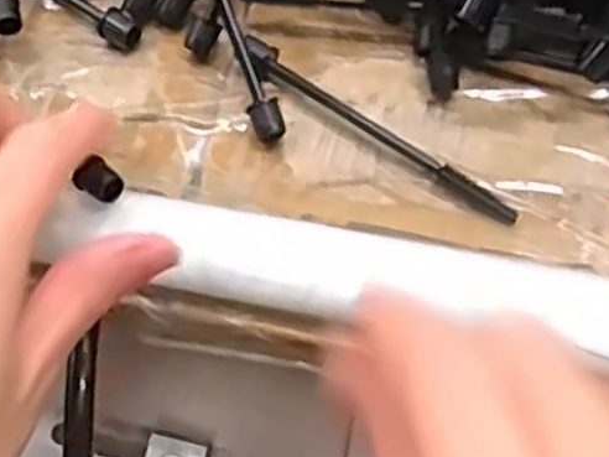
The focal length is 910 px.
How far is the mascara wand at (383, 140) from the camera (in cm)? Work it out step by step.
Endpoints: (248, 49), (513, 224)
Physical size ≈ 9.7 cm
Apparent size = sqrt((513 - 248)^2 + (224 - 49)^2) = 318 px
Depth = focal length * physical size / apparent size = 910 * 9.7 / 318 = 27.8 cm
